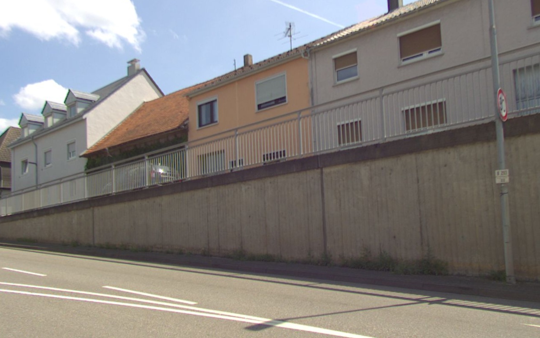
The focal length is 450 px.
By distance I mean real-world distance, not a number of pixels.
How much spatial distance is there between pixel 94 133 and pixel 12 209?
10027 millimetres

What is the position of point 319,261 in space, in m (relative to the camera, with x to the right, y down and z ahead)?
(1.24, 2.26, 11.12)

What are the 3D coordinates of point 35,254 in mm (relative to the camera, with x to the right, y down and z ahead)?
(-9930, 3525, 18839)

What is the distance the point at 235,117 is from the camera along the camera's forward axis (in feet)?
79.2

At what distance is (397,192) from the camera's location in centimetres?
995

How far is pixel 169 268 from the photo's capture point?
41.9 ft

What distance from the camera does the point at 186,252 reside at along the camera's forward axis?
14.7m

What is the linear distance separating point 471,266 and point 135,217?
40.0ft

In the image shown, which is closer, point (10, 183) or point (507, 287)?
point (507, 287)

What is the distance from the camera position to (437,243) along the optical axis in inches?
363

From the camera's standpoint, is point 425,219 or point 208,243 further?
point 208,243

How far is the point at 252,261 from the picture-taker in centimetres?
1250

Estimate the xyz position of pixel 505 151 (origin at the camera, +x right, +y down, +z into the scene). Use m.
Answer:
(4.35, -0.31, 8.30)

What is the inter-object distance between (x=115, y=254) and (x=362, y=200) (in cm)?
1027

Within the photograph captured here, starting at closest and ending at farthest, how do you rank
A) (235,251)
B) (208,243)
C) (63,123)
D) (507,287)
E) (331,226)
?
(507,287)
(331,226)
(235,251)
(208,243)
(63,123)

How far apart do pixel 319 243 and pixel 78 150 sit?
28.2 metres

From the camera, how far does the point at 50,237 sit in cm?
2184

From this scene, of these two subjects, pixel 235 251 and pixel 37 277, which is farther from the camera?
pixel 235 251

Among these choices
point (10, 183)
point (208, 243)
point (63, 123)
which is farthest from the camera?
point (10, 183)

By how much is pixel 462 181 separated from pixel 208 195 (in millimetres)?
7800

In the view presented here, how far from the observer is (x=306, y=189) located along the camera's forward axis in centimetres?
1163

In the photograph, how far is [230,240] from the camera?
13.4 metres

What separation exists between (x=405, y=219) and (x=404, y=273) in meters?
1.18
